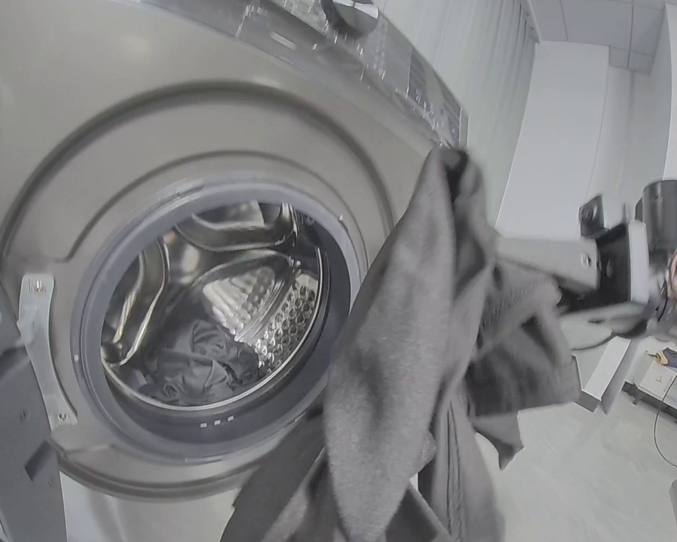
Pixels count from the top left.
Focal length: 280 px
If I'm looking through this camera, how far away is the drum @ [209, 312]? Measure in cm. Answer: It's roughly 55.6 centimeters from the lens.
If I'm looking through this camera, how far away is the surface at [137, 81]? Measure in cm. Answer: It's roughly 14.2 centimeters from the lens.
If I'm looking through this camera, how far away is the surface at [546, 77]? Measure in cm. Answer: It's roughly 191.2 centimeters from the lens.
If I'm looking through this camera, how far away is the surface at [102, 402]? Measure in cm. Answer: It's roughly 18.6 centimeters from the lens.
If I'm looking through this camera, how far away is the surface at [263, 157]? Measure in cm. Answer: It's roughly 23.3 centimeters from the lens.
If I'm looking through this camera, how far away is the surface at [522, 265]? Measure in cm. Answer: It's roughly 15.1 centimeters from the lens.
